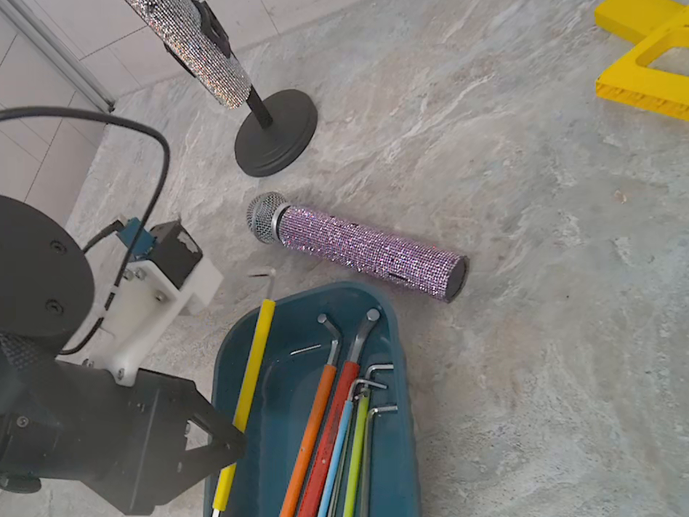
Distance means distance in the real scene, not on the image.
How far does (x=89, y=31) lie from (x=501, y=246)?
770 mm

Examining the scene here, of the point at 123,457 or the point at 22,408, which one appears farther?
the point at 123,457

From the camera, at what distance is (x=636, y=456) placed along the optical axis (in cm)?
33.9

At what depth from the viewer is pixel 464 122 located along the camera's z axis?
21.33 inches

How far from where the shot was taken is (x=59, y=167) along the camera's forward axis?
2.847ft

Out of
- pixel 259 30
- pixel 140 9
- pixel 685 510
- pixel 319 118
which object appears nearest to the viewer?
pixel 685 510

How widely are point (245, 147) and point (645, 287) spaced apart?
1.564 feet

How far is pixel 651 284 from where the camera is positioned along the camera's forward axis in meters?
0.391

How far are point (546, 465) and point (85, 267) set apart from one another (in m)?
0.327

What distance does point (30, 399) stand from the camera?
7.28 inches

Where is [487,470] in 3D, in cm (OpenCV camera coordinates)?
(10.4, 14.9, 36.8)

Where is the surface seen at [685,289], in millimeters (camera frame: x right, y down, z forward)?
(231, 24, 381)

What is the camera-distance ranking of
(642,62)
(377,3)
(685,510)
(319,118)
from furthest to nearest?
(377,3) → (319,118) → (642,62) → (685,510)

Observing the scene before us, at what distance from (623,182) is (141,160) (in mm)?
682

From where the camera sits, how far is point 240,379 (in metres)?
0.464

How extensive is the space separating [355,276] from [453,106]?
0.198m

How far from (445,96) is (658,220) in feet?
0.801

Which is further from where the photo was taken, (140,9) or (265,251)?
(265,251)

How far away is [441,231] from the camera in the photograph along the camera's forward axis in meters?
0.489

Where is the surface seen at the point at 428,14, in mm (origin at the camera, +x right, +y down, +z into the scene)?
(91, -261, 650)

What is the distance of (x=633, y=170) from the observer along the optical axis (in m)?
0.441

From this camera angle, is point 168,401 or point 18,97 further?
point 18,97

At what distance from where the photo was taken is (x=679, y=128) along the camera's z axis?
1.457 feet
